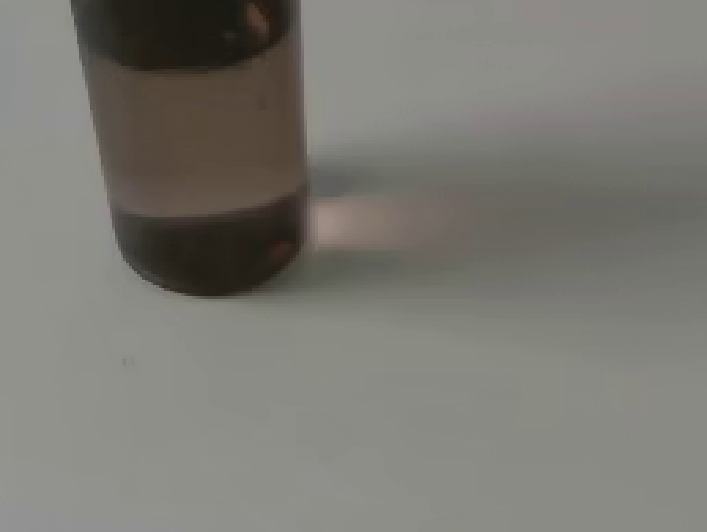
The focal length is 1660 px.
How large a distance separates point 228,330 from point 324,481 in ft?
0.21

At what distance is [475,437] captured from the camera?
0.47 meters

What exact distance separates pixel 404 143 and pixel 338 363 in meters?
0.10

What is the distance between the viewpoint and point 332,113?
0.57m

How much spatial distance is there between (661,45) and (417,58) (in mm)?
85

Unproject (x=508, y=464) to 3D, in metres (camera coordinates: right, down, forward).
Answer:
(0.043, 0.056, 0.466)

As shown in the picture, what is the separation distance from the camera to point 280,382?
48.8cm

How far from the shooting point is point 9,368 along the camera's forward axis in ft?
1.62

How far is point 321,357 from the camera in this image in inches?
19.48

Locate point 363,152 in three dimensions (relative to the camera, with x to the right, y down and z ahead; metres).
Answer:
(0.003, -0.038, 0.555)

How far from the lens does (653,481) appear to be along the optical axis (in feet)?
1.52

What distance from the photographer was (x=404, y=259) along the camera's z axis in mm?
522

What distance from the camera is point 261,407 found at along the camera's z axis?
48.2cm

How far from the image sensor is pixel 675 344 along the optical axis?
499mm

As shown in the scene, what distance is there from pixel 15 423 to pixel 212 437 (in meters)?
0.06

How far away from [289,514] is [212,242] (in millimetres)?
90

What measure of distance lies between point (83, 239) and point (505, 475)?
160 millimetres

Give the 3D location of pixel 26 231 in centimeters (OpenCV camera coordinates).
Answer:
(-10.5, -1.1, 53.4)
